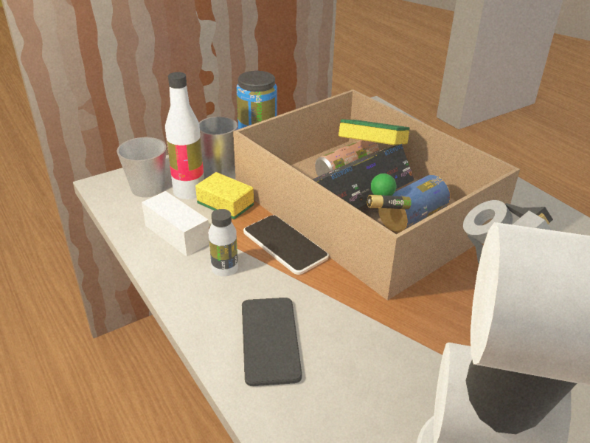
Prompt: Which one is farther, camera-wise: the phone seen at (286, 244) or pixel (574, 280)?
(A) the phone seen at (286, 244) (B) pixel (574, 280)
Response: A

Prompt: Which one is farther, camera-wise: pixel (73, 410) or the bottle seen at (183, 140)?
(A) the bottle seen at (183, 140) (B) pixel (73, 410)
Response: B

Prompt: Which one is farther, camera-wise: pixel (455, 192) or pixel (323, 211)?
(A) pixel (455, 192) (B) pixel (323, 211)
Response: A

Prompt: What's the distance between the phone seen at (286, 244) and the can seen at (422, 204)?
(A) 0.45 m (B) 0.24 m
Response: B

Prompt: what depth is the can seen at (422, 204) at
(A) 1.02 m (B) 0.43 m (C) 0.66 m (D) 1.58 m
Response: A

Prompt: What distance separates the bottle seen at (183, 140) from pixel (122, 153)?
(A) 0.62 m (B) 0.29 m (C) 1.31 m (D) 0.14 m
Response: D

